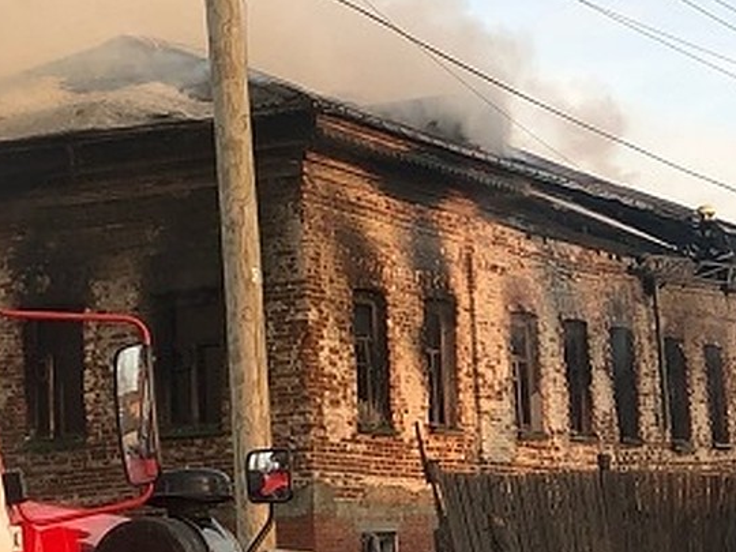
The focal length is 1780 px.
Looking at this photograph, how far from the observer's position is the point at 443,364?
2029cm

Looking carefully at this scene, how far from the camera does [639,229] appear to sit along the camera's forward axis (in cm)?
2512

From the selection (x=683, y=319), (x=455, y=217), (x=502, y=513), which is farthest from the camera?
(x=683, y=319)

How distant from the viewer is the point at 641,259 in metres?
24.8

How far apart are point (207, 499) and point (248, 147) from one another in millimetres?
5441

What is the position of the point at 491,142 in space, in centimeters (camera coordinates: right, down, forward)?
(162, -176, 2336)

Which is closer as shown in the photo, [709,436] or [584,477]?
[584,477]

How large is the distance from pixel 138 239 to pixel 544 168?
23.2ft

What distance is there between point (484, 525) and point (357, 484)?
7.13ft

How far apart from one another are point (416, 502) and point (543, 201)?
4.42 m

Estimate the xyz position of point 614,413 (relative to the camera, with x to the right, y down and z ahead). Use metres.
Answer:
(3.34, 1.87, 23.98)

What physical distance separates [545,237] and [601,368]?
223 centimetres

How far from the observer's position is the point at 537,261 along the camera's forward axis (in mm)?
22353

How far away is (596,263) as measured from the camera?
78.0ft

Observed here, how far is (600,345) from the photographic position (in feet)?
77.6

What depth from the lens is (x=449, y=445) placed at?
20.0m

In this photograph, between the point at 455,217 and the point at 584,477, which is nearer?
the point at 584,477

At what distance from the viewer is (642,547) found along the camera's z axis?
1763 cm

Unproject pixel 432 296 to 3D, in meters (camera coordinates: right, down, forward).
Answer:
(0.73, 0.23, 20.01)

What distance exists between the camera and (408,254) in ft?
64.1

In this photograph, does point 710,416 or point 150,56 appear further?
point 710,416

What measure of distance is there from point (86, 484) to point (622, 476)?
555cm

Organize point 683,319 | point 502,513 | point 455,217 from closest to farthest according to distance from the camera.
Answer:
point 502,513, point 455,217, point 683,319
